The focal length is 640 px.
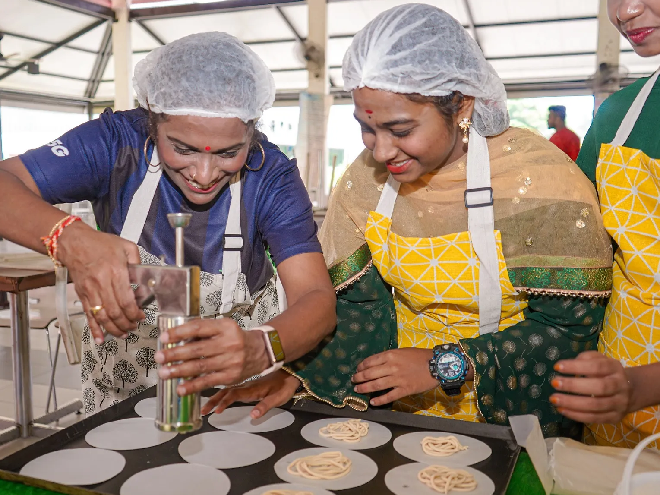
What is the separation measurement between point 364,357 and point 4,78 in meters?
10.7

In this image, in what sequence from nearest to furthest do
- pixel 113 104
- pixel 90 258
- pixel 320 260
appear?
1. pixel 90 258
2. pixel 320 260
3. pixel 113 104

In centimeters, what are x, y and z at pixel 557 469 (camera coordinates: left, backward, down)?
(-40, -116, 39)

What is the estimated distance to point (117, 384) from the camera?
1833mm

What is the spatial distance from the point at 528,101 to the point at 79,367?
816 cm

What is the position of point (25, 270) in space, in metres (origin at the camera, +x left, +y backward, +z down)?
(1.44, -2.97, 0.11)

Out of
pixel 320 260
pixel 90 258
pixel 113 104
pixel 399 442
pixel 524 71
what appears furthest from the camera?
pixel 113 104

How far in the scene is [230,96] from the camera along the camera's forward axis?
4.87 ft

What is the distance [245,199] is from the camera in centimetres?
169

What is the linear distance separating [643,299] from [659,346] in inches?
4.2

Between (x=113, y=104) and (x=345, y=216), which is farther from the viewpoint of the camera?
(x=113, y=104)

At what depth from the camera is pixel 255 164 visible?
170cm

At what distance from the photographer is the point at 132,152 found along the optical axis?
1656 mm

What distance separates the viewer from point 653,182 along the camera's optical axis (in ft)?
4.67

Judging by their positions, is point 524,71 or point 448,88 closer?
point 448,88

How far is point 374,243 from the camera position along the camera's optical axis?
5.57 feet

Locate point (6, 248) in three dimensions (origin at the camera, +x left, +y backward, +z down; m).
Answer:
(2.59, -5.03, 0.01)

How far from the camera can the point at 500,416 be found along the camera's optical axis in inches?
60.5

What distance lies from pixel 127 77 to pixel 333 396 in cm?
1007

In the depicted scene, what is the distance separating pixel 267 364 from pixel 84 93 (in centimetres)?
1229

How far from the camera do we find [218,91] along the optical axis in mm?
1471

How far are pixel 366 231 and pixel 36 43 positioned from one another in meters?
10.1

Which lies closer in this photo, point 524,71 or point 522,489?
point 522,489
